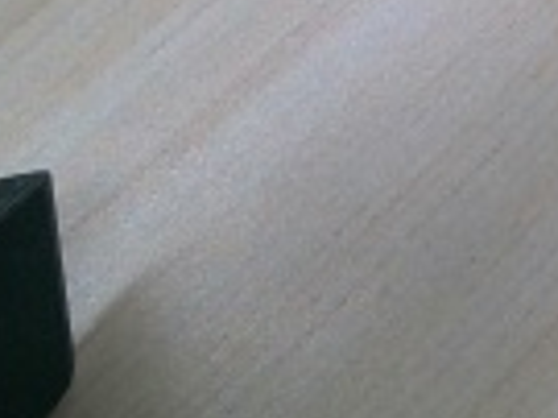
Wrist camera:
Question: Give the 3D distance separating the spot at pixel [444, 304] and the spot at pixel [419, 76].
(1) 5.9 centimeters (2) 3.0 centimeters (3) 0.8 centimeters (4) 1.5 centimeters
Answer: (2)

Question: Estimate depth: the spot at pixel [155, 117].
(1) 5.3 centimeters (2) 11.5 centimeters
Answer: (2)

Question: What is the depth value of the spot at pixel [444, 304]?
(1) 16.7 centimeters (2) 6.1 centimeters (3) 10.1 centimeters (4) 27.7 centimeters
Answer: (3)

